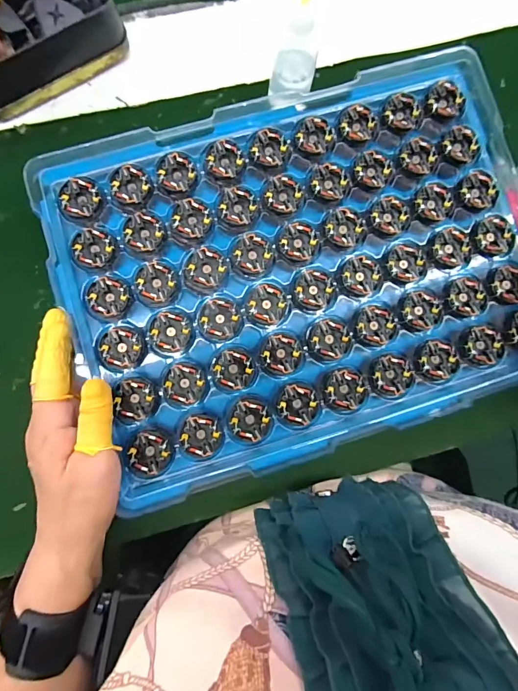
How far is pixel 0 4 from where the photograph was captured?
0.817 ft

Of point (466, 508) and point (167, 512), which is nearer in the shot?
point (466, 508)

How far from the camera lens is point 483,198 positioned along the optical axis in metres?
0.294

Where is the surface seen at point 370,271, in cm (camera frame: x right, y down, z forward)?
(8.7, -6.1, 29.0)

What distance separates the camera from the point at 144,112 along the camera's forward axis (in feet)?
0.992

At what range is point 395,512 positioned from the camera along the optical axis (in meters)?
0.236

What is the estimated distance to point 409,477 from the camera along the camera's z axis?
1.064 ft

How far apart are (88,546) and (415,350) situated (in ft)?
0.867

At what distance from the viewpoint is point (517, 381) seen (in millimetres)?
301

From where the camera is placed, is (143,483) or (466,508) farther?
(143,483)

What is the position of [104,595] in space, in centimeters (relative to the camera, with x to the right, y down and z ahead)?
(-10.4, 16.3, 26.4)

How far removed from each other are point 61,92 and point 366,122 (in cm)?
26.3

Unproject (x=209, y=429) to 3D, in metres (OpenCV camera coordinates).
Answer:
(-0.037, 0.060, 0.285)

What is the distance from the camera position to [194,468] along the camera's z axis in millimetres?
287

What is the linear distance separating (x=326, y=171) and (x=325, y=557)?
0.264 metres

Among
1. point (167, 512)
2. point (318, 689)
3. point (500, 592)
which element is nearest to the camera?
point (318, 689)

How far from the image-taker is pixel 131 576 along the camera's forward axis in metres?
0.272

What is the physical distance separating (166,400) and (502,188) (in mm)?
324

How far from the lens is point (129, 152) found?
0.897ft

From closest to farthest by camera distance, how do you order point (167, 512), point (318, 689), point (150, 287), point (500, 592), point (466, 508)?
point (318, 689), point (500, 592), point (466, 508), point (150, 287), point (167, 512)

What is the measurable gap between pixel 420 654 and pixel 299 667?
5.4 cm

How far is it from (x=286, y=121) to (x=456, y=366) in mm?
239
